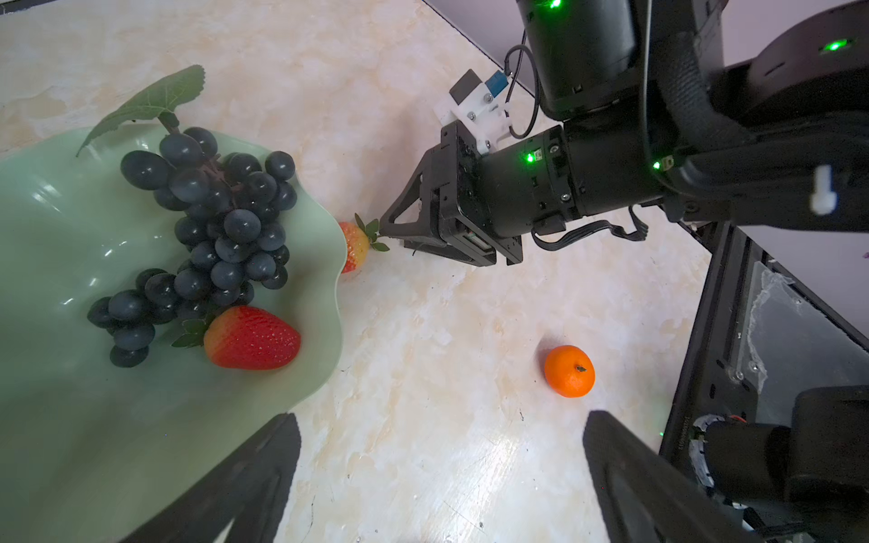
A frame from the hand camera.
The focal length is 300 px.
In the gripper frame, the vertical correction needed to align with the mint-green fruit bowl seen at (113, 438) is 0.096 metres down.
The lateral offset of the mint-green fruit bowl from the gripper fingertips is 0.207 metres to the left.
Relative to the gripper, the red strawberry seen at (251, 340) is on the left.
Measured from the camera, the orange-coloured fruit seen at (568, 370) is 0.267 metres away.
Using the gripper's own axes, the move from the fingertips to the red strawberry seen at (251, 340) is 0.121 metres to the left, 0.047 metres down and 0.096 metres forward.
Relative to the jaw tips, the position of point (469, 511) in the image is lower.
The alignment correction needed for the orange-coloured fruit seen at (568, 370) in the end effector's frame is 0.116 metres to the right and 0.114 metres down.
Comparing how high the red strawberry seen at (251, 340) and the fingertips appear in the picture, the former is higher.
